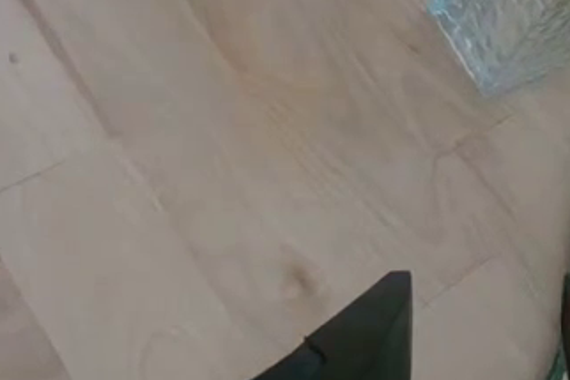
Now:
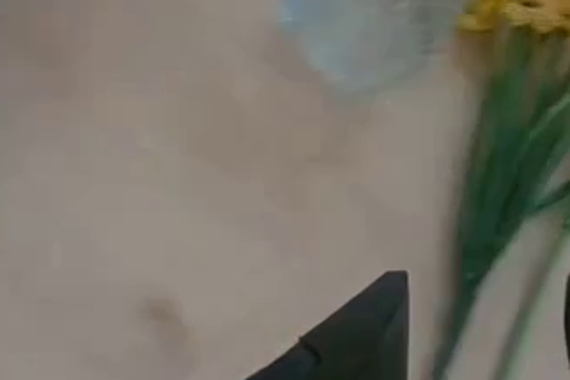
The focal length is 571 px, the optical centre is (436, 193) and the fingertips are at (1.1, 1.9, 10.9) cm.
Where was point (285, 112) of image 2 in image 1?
[426, 103]
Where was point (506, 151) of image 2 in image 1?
out of view
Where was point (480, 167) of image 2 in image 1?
out of view
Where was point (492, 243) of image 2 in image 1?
out of view
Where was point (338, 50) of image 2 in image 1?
[485, 47]
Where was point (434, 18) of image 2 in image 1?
out of view
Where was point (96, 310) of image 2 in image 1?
[242, 267]
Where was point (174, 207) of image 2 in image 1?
[316, 182]
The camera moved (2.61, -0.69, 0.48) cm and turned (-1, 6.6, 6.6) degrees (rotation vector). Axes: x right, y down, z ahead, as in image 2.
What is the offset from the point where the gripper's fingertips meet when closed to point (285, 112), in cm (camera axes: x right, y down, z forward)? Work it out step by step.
Match in image 1: (426, 103)
Lens distortion: small
Corrected for the turn = (426, 103) rotated by (1, -6.6, -6.6) degrees = (349, 97)
Shift in x = 349 - 285 = 64 px
Pixels from centre = 349 - 436 = -87 px
Depth = (focal length * move right - pixels from centre * move ahead) / shift = (571 * 2.61 - (-87) * 0.48) / 64 = (1490.31 - (-41.76)) / 64 = 1532.07 / 64 = 23.9 cm
Right of the camera = (x - centre x) * depth / focal length = (285 - 436) * 23.9 / 571 = -6.3 cm
Down from the camera = (y - centre y) * depth / focal length = (112 - 193) * 23.9 / 571 = -3.4 cm
Offset = (right, down, depth) - fingertips = (-6.3, -3.4, 23.9) - (1.1, 1.9, 10.9) = (-7.4, -5.3, 13.0) cm
Is that point where the fingertips would close? no
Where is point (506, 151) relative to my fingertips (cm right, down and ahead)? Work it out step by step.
Match in image 1: out of view, so can't triangulate
Depth by eye ~ 25.3 cm
Right of the camera = (x - centre x) * depth / focal length = (506 - 436) * 25.3 / 571 = 3.1 cm
Down from the camera = (y - centre y) * depth / focal length = (151 - 193) * 25.3 / 571 = -1.9 cm
Offset = (right, down, depth) - fingertips = (3.1, -1.9, 25.3) - (1.1, 1.9, 10.9) = (2.0, -3.8, 14.4) cm
Is that point where the fingertips would close? no
